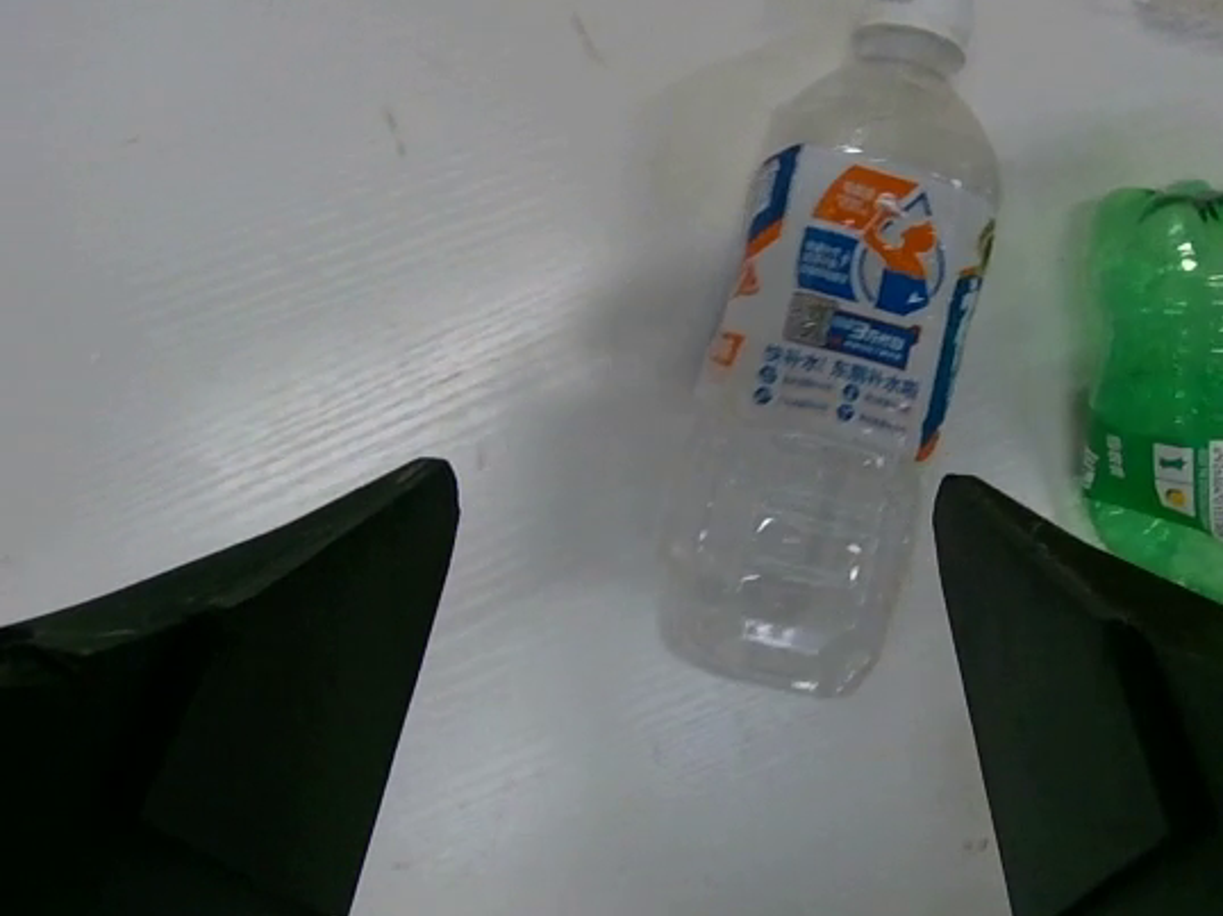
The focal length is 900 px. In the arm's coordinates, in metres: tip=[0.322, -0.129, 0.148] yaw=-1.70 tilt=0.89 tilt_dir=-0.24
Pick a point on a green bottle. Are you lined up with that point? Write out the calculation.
Green bottle: at (1210, 278)
Spot straight below the gripper: (654, 440)
Error right in the image: about 0.148 m
Error up in the image: about 0.047 m
Image right, in the arm's axes = (cos(yaw), sin(yaw)) = (cos(-1.70), sin(-1.70)) = (-0.129, -0.992)
Image up, in the arm's axes = (-sin(yaw), cos(yaw)) = (0.992, -0.129)
Move = error right * image right + error up * image up = 0.148 * (-0.129, -0.992) + 0.047 * (0.992, -0.129) = (0.028, -0.153) m
Goal = tip + move = (0.322, -0.129) + (0.028, -0.153) = (0.350, -0.282) m
Length of the move = sqrt(0.028^2 + (-0.153)^2) = 0.156 m
Lined up (within 0.02 m)? 0.156 >= 0.02, so no
